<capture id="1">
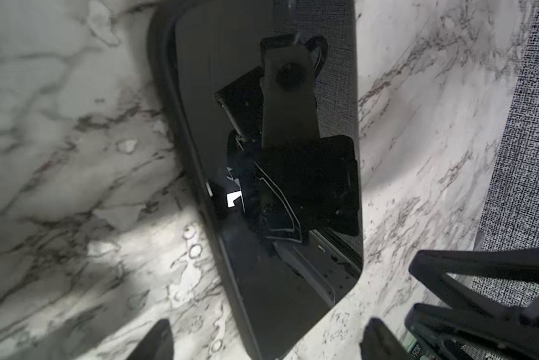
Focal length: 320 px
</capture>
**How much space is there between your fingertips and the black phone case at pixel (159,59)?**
0.079 m

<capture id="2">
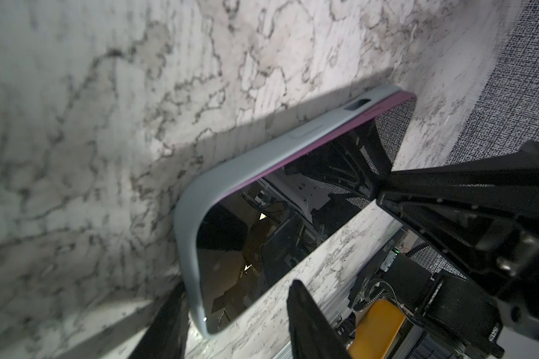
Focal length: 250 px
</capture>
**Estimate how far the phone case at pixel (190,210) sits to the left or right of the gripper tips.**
0.012 m to the left

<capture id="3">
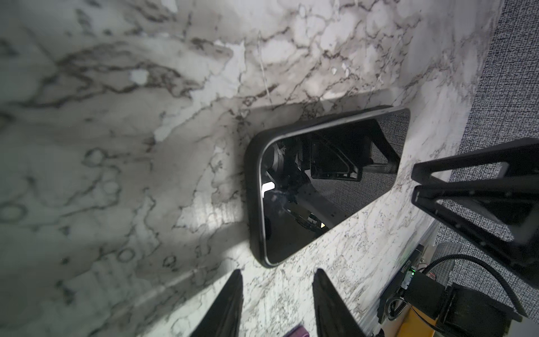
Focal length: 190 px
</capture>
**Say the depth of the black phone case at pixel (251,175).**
0.085 m

